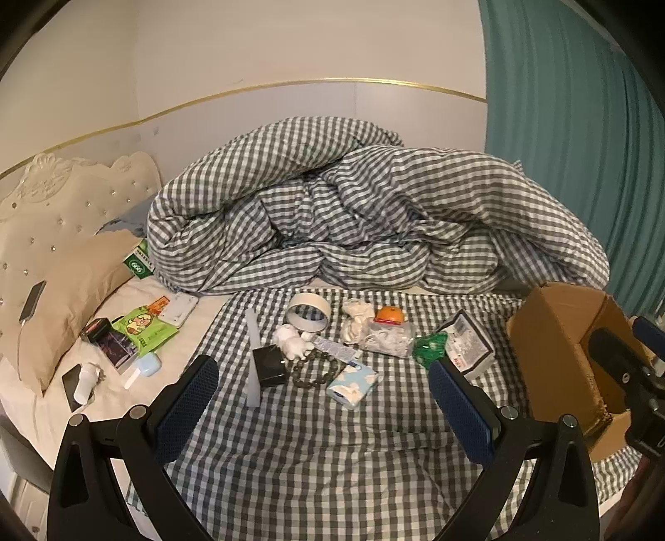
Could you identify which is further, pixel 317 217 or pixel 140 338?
pixel 317 217

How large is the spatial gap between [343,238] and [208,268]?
0.31 m

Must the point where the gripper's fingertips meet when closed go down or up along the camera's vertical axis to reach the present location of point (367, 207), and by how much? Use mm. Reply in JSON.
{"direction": "up", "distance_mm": 189}

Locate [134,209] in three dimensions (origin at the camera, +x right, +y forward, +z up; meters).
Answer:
(-0.967, 1.012, 0.386)

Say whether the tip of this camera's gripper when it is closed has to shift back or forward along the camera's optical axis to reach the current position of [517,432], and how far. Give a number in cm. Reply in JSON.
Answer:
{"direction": "back", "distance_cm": 7.9}

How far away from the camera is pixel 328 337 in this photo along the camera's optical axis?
483 millimetres

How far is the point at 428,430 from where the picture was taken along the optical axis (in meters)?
0.31

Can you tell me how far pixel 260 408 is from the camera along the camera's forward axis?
361 millimetres

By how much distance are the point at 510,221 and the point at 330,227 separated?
15.39 inches

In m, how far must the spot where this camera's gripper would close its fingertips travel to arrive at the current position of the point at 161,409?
0.08

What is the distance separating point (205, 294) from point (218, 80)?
1.24 m

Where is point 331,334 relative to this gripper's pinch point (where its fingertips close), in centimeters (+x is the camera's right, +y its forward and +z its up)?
(1.7, 35.8, -6.1)

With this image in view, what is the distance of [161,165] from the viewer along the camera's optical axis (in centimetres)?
129.9

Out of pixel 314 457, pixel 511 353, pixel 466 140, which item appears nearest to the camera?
pixel 314 457

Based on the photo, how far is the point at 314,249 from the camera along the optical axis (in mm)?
577

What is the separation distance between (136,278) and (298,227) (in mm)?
573

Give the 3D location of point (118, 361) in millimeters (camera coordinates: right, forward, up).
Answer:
(-433, 397, -162)

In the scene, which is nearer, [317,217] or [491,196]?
[491,196]

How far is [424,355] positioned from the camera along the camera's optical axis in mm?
406

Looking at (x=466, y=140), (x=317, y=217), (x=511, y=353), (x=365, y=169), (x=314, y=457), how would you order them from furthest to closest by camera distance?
(x=466, y=140) → (x=317, y=217) → (x=365, y=169) → (x=511, y=353) → (x=314, y=457)

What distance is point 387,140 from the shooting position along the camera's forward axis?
1.897 ft

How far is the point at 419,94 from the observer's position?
966 millimetres

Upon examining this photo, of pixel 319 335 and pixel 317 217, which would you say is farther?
pixel 317 217

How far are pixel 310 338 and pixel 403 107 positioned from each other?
4.006 ft

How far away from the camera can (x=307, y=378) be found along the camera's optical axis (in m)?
0.41

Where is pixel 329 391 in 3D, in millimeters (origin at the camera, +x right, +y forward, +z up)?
(10, 366, -161)

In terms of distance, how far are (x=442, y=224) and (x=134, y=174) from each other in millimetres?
1555
